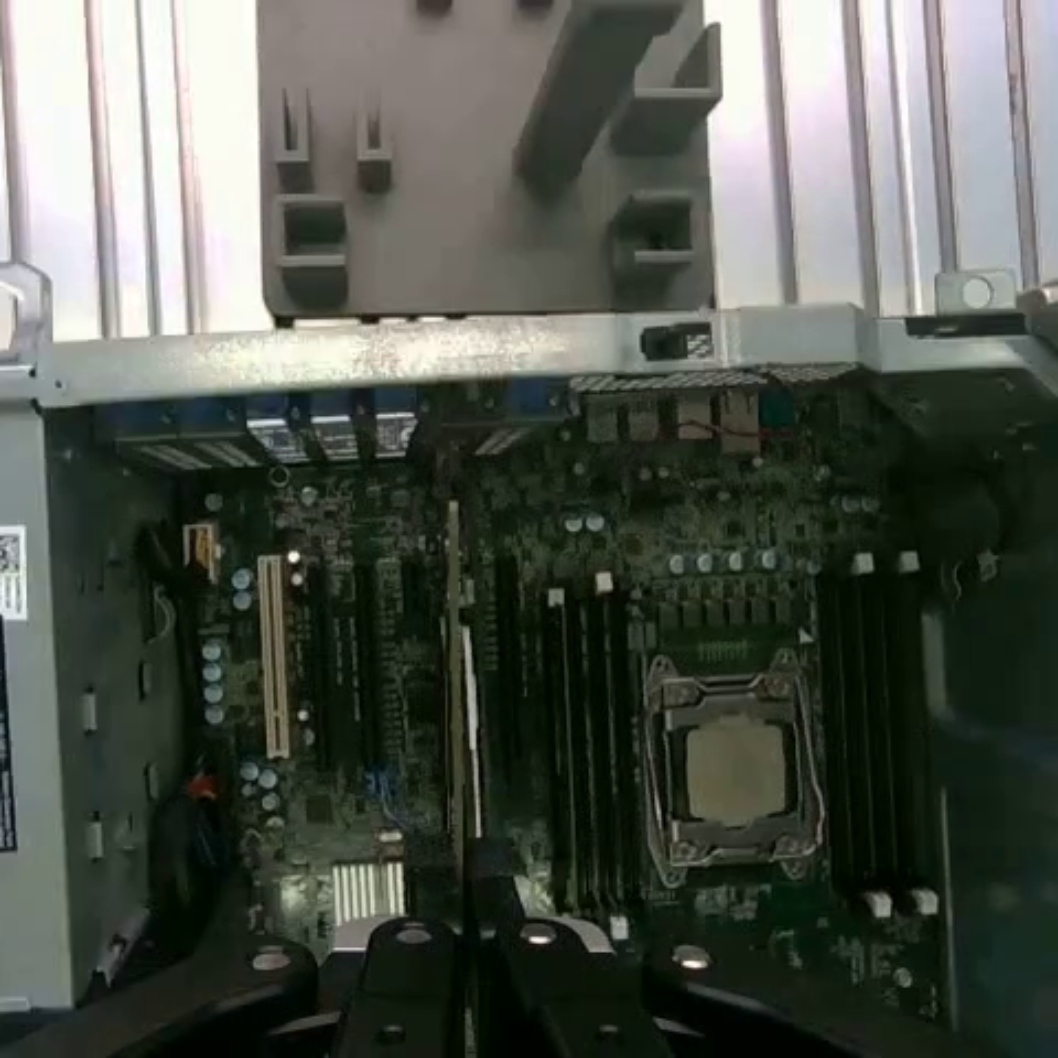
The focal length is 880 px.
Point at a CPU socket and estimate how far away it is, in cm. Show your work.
Position in the image: (730, 761)
Opposite edges: (729, 674), (737, 861)
Apparent size = √((737 - 729)² + (861 - 674)²) = 187 px
Physical size ≈ 8.3 cm
Depth = focal length · physical size / apparent size = 880 · 8.3 / 187 = 39.1 cm
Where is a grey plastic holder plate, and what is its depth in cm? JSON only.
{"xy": [402, 210], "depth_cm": 39.8}
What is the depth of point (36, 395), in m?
0.232
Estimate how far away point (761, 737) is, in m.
0.382
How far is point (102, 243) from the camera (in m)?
0.401
